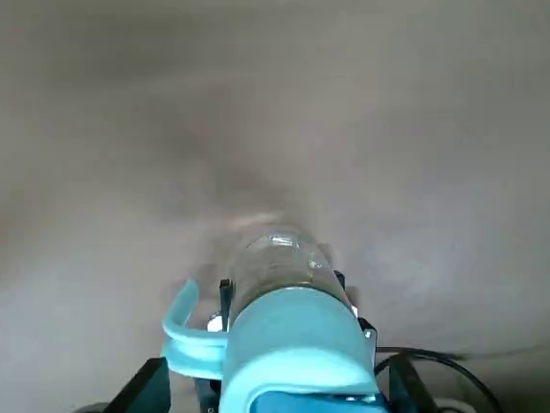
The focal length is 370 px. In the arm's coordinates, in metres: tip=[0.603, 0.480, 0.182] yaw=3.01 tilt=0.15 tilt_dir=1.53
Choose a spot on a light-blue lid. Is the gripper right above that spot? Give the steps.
Light-blue lid: at (295, 373)
Where the gripper would land: (280, 359)
Error right in the image ≈ 0.006 m
Error up in the image ≈ 0.010 m (measured parallel to the ground, though from here the point appears below the landing spot)
Image right, in the arm's axes = (cos(yaw), sin(yaw)) = (cos(3.01), sin(3.01)) = (-0.991, 0.131)
Image up, in the arm's axes = (-sin(yaw), cos(yaw)) = (-0.131, -0.991)
Move = error right * image right + error up * image up = 0.006 * (-0.991, 0.131) + 0.010 * (-0.131, -0.991) = (-0.007, -0.009) m
Target = tip + move = (0.603, 0.480) + (-0.007, -0.009) = (0.596, 0.471) m
Distance to move = sqrt((-0.007)^2 + (-0.009)^2) = 0.011 m
Lined up (within 0.02 m)? 0.011 < 0.02, so yes
